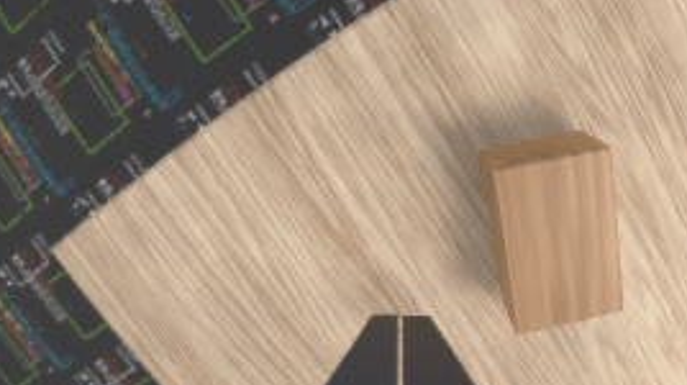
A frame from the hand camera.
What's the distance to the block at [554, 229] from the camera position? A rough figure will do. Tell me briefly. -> Its depth is about 21 centimetres.
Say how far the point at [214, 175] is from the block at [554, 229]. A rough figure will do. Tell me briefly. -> I get 14 centimetres.
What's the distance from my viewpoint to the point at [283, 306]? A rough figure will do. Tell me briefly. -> I'd say 26 centimetres.
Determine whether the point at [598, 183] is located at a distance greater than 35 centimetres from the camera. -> Nope.
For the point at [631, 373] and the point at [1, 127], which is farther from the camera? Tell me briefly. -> The farther one is the point at [1, 127].
